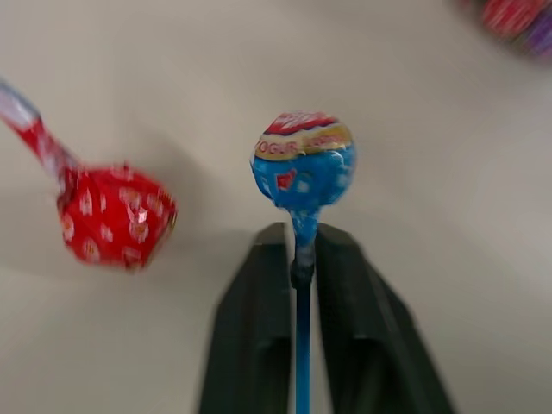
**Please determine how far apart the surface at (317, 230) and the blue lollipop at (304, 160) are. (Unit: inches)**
0.8 inches

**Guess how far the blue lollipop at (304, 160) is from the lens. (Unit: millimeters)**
82 millimeters

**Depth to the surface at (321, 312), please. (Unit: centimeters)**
8.2 centimeters

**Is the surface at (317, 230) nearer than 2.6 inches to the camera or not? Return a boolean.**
false

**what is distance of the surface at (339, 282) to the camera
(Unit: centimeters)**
7.2 centimeters

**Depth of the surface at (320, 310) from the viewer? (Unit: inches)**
3.3 inches

